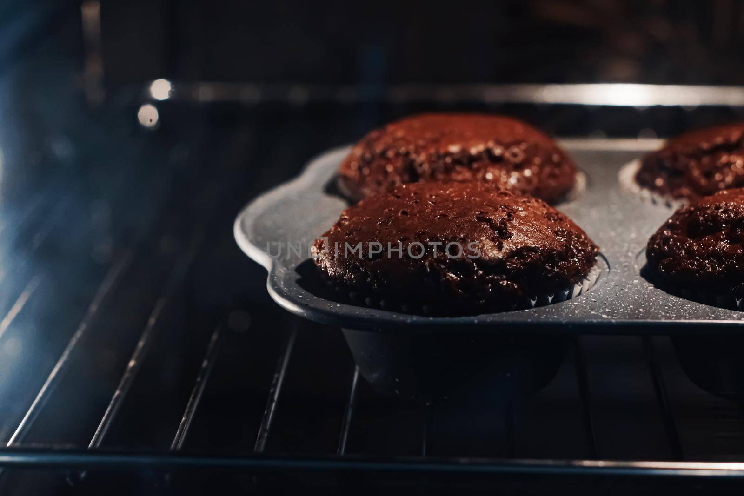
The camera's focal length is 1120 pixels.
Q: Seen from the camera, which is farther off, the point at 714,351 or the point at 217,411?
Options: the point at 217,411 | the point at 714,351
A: the point at 217,411
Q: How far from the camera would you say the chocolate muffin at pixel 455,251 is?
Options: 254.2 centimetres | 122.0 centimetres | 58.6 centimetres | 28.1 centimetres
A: 28.1 centimetres
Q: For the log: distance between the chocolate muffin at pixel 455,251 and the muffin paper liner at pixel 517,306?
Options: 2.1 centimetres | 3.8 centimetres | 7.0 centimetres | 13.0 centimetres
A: 2.1 centimetres
